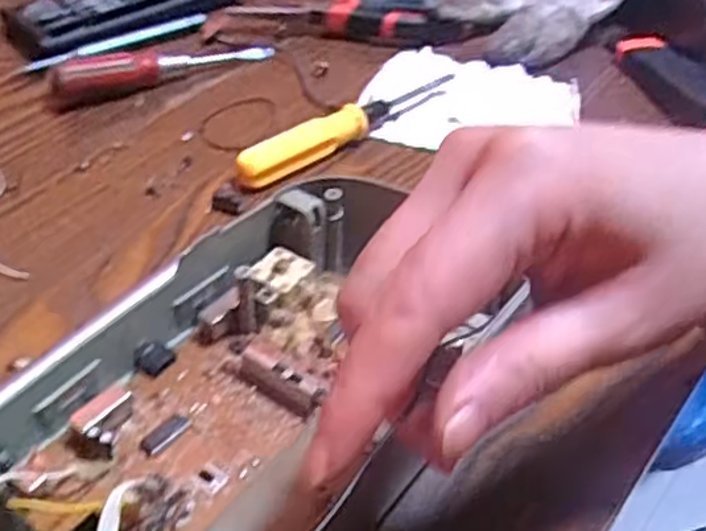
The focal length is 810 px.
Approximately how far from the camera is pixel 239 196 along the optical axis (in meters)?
0.437

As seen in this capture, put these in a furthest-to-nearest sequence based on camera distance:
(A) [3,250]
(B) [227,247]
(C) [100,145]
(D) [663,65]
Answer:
(D) [663,65] → (C) [100,145] → (A) [3,250] → (B) [227,247]

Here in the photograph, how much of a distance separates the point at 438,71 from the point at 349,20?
0.081 metres

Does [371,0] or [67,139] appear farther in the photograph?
[371,0]

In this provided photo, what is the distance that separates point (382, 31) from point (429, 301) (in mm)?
439

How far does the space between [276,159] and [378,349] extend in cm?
29.2

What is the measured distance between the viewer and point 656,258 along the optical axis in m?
0.179

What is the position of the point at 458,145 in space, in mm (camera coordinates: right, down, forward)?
(23, -26, 187)

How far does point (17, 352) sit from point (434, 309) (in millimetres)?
247

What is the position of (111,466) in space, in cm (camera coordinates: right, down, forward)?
(-8.5, 7.1, 27.3)

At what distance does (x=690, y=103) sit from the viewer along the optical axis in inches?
21.47

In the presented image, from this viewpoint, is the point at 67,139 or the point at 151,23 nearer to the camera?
the point at 67,139

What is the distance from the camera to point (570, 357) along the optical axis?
0.569ft

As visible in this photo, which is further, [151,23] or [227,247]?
[151,23]

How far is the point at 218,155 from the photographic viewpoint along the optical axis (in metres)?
0.467

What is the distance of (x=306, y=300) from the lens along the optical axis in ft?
1.119

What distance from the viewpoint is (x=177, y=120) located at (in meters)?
0.480

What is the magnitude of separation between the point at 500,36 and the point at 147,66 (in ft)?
0.746

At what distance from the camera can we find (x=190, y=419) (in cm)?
29.5

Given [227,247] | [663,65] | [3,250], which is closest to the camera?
[227,247]

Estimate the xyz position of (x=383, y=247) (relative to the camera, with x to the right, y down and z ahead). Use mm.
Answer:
(6, -3, 182)

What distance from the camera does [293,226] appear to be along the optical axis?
1.165ft

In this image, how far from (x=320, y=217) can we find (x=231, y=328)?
6.3 cm
